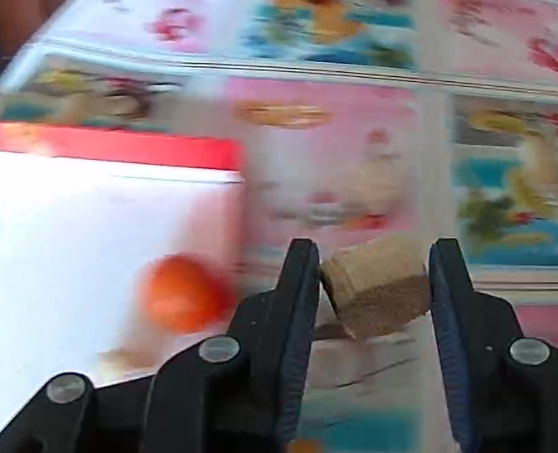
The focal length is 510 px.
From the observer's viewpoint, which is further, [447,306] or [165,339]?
[165,339]

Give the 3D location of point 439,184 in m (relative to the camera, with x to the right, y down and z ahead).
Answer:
(0.085, -0.022, 0.263)

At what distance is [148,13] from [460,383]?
0.378 metres

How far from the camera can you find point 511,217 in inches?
9.73

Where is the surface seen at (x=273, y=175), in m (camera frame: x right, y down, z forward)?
(-0.003, -0.027, 0.274)

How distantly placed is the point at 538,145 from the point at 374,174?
0.344ft

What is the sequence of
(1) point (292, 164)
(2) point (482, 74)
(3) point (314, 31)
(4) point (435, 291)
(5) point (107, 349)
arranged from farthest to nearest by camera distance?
1. (3) point (314, 31)
2. (2) point (482, 74)
3. (1) point (292, 164)
4. (5) point (107, 349)
5. (4) point (435, 291)

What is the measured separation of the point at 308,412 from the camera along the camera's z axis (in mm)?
198

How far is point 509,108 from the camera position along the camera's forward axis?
294mm

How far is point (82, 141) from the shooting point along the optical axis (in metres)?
0.256

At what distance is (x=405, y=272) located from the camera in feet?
0.364

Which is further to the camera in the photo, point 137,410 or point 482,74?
point 482,74

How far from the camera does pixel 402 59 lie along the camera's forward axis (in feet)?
1.078

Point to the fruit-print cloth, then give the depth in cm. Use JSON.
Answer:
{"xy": [542, 46], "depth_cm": 33.5}

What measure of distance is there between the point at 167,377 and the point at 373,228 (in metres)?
0.183

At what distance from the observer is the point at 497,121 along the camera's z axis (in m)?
0.289

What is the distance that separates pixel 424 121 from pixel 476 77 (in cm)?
6.2

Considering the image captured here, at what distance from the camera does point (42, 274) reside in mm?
231

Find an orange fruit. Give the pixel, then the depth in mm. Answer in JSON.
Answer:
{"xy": [181, 292], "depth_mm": 200}
